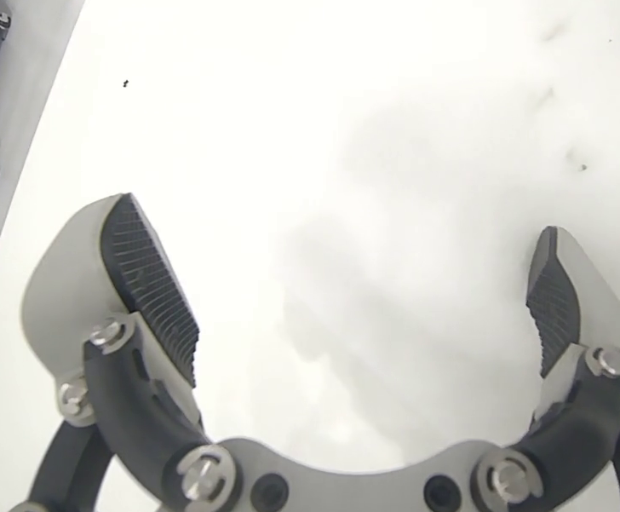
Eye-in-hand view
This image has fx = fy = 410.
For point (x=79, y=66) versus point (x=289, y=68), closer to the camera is point (x=289, y=68).
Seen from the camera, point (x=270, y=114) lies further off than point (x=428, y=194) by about forty-two millimetres.
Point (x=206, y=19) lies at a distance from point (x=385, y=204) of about one hundred forty-four millimetres.
